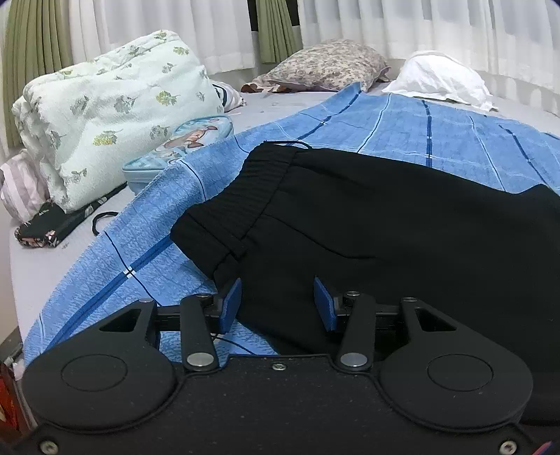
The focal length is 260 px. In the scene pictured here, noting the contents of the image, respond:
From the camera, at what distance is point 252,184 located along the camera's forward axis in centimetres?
22.5

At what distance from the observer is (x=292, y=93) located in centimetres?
99.1

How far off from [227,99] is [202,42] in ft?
2.097

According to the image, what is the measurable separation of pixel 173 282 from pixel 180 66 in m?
0.530

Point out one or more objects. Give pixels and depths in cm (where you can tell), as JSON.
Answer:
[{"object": "blue striped blanket", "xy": [403, 119], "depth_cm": 45.3}, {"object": "bed", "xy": [42, 266]}, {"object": "cartoon pouch", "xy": [182, 147], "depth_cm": 30.0}, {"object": "floral quilt", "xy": [112, 109], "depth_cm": 36.2}]

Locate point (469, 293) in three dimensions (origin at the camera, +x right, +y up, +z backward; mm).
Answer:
(113, -44, -119)

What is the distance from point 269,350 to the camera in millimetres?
122

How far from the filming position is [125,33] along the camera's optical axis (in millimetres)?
729

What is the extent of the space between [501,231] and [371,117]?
1.300ft

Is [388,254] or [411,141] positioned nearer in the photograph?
[388,254]

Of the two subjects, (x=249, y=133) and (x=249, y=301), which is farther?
(x=249, y=133)

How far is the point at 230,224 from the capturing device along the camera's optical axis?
189mm

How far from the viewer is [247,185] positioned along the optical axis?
0.225 m

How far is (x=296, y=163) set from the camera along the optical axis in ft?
0.758

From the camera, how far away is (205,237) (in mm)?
179

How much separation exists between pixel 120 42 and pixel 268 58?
95.1cm

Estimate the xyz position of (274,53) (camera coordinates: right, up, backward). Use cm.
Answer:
(-2.4, 103.8, -140.0)
